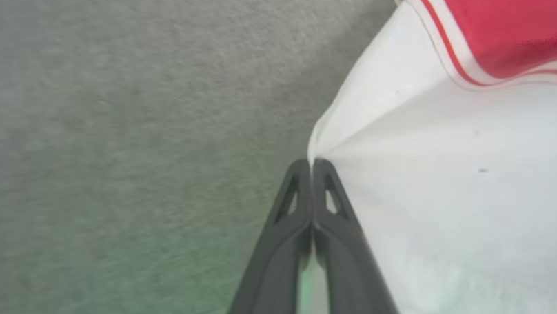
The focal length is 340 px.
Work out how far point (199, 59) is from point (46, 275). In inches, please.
3.8 in
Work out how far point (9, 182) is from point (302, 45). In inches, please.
4.9 in
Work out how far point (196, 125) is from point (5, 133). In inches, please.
2.7 in
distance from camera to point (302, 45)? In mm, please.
146 mm
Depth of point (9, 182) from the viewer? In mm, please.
134 mm
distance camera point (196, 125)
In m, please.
0.140 m
